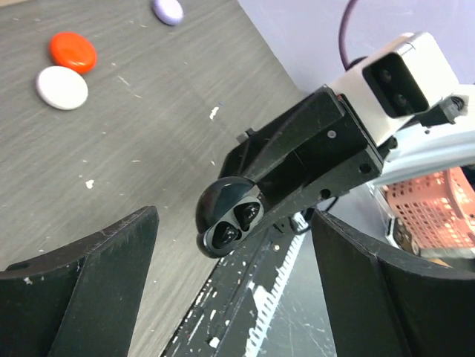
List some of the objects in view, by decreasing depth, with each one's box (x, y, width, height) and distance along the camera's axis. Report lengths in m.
- orange plastic basket: [387, 167, 88, 90]; 0.759 m
- orange disc: [50, 32, 47, 42]; 0.334 m
- white disc: [36, 66, 52, 44]; 0.319 m

